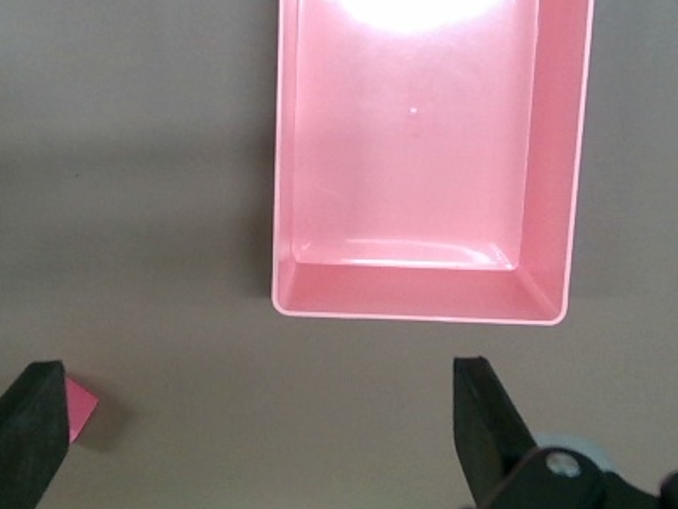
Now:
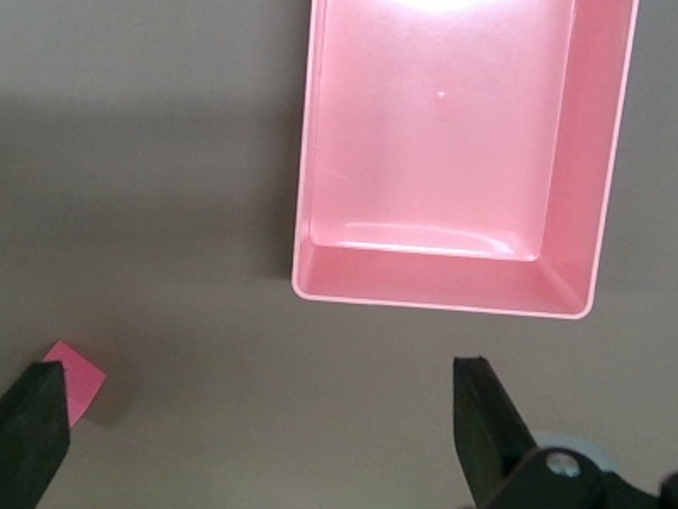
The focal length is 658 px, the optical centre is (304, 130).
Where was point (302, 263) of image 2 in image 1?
[282, 281]
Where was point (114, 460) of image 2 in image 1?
[109, 485]
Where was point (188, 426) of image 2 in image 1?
[181, 448]
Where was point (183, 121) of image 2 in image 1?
[164, 147]
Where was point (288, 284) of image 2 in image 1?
[269, 302]
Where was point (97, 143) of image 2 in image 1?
[81, 171]
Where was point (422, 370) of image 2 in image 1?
[409, 383]
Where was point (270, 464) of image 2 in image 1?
[263, 482]
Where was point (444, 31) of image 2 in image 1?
[413, 49]
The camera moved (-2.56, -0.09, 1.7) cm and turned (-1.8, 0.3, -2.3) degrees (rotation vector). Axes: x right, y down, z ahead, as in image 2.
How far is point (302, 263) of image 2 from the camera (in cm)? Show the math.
In image 1: (282, 281)
Lens distortion: small
Without the rotation = (282, 281) rotated by (1.8, -0.3, 2.3) degrees = (273, 258)
Parallax in x = 273 - 302 = -29 px
Pixels from centre = 273 - 304 = -31 px
Depth = (focal length * move right - pixels from centre * move ahead) / parallax = (658 * (-2.56) - (-31) * 1.7) / (-29) = (-1684.48 - (-52.7)) / (-29) = -1631.78 / (-29) = 56.3 cm
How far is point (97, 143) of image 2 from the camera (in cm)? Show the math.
In image 1: (81, 171)
Lens distortion: small
Without the rotation = (81, 171) rotated by (1.8, -0.3, 2.3) degrees = (76, 141)
Parallax in x = 76 - 97 = -21 px
Pixels from centre = 76 - 304 = -228 px
Depth = (focal length * move right - pixels from centre * move ahead) / parallax = (658 * (-2.56) - (-228) * 1.7) / (-21) = (-1684.48 - (-387.6)) / (-21) = -1296.88 / (-21) = 61.8 cm
